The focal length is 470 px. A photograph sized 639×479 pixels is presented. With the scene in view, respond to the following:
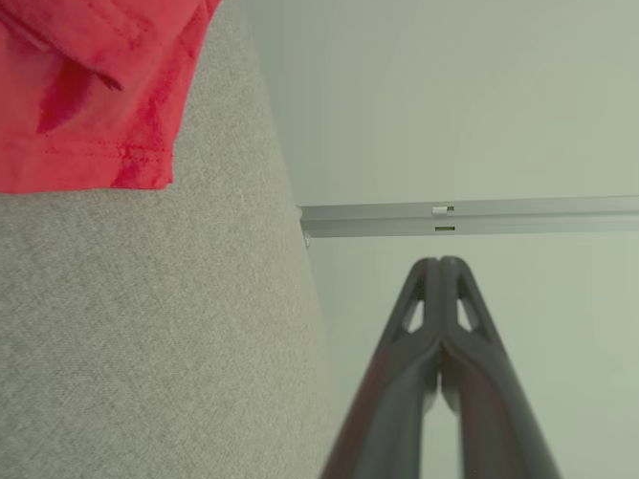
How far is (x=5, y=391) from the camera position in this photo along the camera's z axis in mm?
160

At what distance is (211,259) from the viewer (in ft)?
0.894

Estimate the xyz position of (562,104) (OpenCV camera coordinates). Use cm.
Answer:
(33.0, -18.7, 58.1)

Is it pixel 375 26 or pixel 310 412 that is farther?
pixel 375 26

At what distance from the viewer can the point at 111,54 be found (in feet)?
0.405

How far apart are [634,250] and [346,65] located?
0.548 metres

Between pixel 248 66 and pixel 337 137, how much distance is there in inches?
15.98

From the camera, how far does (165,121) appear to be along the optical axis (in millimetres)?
203

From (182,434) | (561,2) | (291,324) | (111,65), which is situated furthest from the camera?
(561,2)

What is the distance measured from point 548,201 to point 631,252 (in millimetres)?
179

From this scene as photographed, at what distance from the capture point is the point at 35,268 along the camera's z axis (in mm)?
171

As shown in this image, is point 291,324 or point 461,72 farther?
point 461,72

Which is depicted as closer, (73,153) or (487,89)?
(73,153)

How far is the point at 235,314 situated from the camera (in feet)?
0.960

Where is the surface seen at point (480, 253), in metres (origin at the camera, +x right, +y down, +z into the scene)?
(0.284, 0.025, 0.780)

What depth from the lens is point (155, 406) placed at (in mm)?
222

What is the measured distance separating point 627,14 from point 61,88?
0.602m

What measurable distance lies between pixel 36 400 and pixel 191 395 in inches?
3.46

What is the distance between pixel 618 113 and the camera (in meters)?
0.559

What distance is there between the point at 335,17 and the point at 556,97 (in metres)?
0.314

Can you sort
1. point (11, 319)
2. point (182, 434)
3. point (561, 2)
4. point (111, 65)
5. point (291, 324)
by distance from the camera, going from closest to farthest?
1. point (111, 65)
2. point (11, 319)
3. point (182, 434)
4. point (291, 324)
5. point (561, 2)

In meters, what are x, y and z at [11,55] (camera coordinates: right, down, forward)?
(-0.070, -0.042, 0.121)

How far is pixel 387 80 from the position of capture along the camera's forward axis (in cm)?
64.9
